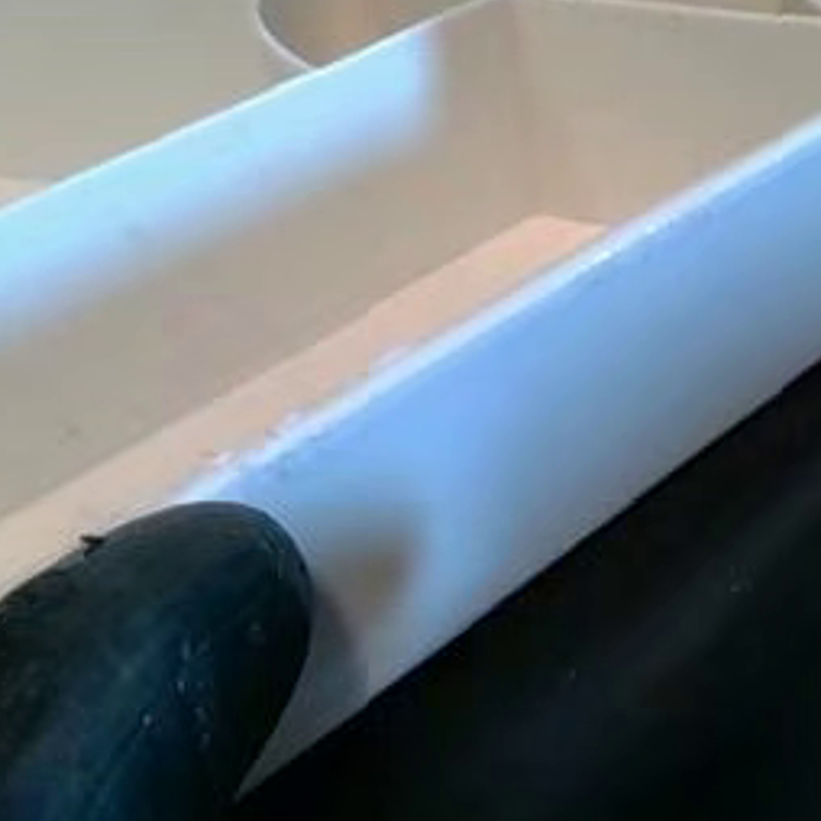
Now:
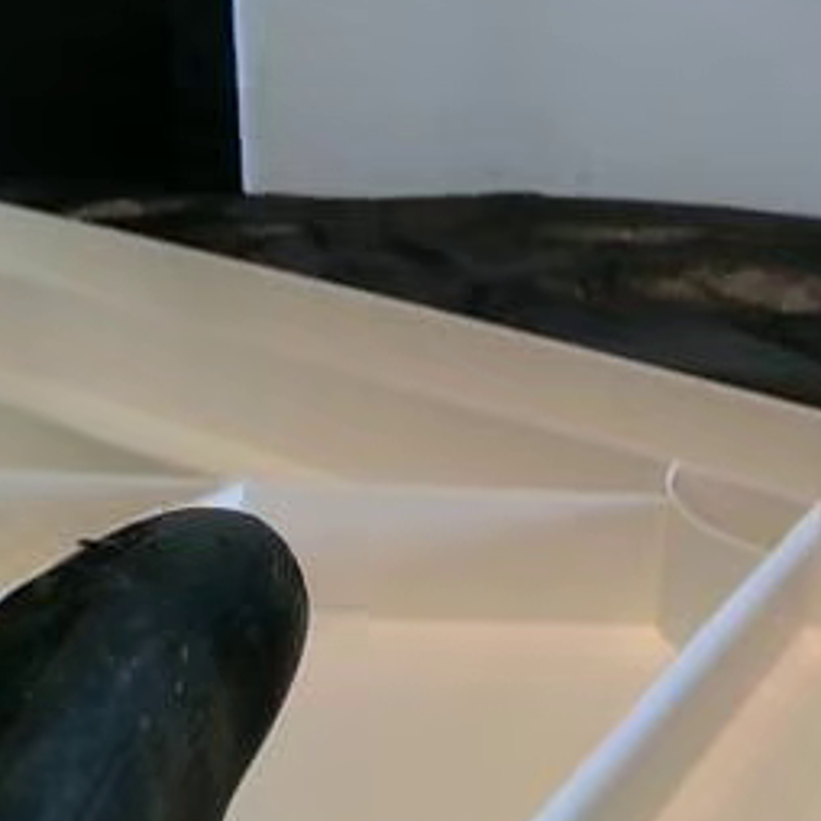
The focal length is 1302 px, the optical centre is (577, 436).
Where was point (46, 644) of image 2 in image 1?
on the gripper
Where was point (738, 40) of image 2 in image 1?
out of view
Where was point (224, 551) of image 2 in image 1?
on the gripper
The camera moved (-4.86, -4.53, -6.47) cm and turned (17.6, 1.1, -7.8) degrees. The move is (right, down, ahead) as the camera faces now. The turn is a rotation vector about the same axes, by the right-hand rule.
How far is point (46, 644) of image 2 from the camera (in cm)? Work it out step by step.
Match in image 1: it moves with the camera, so can't triangulate
Depth ≈ 7.1 cm
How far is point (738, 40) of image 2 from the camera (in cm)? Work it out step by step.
Match in image 1: out of view, so can't triangulate
Depth ≈ 65.2 cm
